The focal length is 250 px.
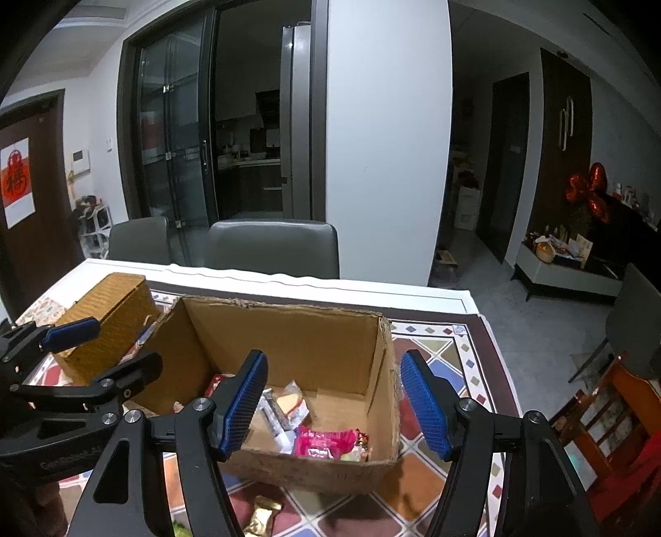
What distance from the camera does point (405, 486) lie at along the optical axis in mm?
212

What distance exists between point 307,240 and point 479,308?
1579 mm

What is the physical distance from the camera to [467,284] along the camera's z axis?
1931 mm

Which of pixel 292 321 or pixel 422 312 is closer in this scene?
pixel 292 321

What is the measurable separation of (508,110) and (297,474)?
333.5cm

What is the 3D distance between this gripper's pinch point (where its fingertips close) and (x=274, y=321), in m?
0.144

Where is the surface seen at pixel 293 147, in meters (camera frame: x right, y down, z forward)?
(-0.230, -0.779, 1.288)

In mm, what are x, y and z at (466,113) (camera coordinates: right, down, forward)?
(1901, -2462, 2692)

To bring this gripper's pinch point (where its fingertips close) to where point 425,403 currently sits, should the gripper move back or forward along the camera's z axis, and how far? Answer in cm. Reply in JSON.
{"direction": "back", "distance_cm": 4.3}

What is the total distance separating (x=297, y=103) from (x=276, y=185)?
6.906 ft

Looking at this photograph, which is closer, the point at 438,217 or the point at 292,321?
the point at 292,321

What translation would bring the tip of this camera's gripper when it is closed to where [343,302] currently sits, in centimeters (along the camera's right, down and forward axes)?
(1.6, -0.1, 38.6)

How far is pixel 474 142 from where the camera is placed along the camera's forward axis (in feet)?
8.899

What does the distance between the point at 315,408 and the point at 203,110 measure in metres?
1.613

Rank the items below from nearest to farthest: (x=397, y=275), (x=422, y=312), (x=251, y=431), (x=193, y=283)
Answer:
(x=251, y=431) → (x=422, y=312) → (x=193, y=283) → (x=397, y=275)

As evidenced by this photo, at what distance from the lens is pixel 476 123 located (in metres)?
2.562

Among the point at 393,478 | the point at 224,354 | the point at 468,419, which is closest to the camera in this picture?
the point at 468,419

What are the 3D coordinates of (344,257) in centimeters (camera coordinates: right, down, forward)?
(5.4, -15.0, 139.7)

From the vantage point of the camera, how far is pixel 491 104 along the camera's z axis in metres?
2.079

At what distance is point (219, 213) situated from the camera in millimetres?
1481

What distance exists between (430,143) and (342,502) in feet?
4.212

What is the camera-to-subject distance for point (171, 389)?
22.9 centimetres

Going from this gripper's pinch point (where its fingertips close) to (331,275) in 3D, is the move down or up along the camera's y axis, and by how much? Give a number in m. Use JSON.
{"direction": "up", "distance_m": 0.057}

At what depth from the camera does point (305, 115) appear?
1114 millimetres

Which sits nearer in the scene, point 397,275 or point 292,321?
point 292,321

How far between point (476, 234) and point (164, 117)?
3.597m

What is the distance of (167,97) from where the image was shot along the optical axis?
41.71 inches
